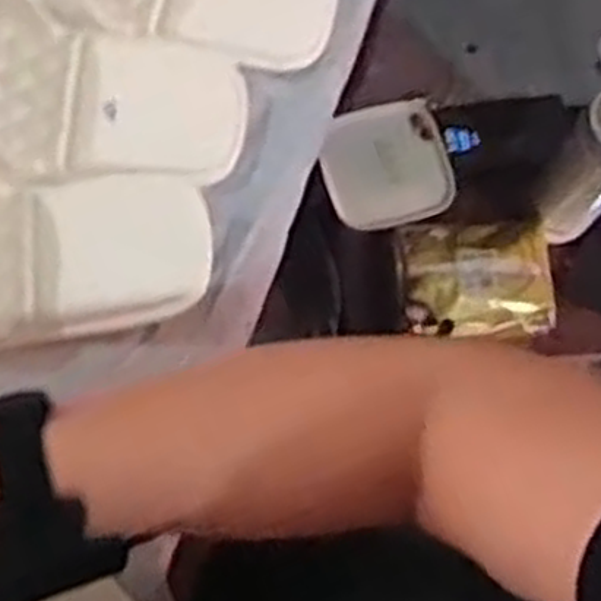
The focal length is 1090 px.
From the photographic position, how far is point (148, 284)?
553mm

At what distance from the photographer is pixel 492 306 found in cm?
96.6

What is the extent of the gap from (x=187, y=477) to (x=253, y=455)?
2.7cm

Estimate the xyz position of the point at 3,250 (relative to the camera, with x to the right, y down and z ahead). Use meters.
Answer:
(-0.156, -0.026, 0.564)

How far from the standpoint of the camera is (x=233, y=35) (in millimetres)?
612

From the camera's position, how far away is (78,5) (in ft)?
1.888

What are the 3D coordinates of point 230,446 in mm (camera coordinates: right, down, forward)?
(-28, 57, 436)

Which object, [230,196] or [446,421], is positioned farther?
[230,196]

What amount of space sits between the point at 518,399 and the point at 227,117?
261 millimetres

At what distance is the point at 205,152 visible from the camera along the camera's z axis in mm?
591

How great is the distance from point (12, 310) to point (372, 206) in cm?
44.3

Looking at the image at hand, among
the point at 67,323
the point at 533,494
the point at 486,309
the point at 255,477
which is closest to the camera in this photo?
the point at 533,494

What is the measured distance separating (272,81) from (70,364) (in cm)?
19.5

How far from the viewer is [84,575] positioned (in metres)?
0.476

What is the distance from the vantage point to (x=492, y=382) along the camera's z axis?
1.370 feet

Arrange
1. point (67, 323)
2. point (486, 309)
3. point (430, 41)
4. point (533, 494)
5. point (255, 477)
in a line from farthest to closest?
point (430, 41)
point (486, 309)
point (67, 323)
point (255, 477)
point (533, 494)

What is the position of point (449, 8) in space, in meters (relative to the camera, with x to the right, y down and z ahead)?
(0.184, -0.362, 1.348)

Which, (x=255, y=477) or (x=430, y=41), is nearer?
(x=255, y=477)

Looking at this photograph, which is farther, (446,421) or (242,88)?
(242,88)

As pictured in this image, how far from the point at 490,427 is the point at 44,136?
30.8 cm

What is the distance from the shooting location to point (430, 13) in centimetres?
135.2

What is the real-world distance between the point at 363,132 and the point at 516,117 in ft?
0.579

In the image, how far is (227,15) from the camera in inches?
24.13
